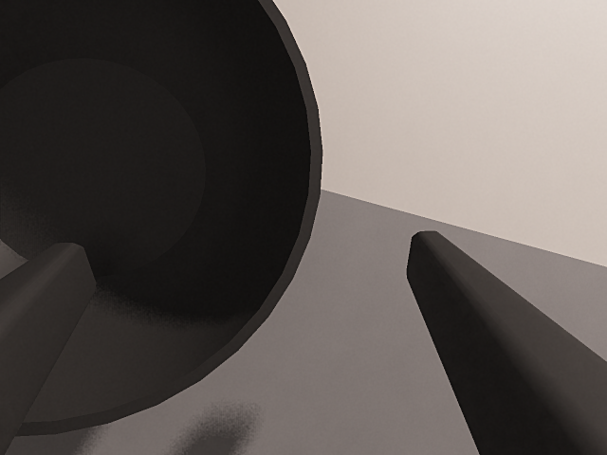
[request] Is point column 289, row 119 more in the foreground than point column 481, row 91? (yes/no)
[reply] Yes
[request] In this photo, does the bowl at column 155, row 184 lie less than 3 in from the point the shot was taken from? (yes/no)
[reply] No
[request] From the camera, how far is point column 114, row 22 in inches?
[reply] It's about 4.4 in away.
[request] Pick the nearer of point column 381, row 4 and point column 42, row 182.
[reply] It looks like point column 42, row 182 is nearer.
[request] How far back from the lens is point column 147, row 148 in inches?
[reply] Approximately 4.8 in.
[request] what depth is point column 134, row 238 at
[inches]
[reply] 4.8 in.
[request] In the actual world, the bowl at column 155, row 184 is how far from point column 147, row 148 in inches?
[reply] 0.4 in
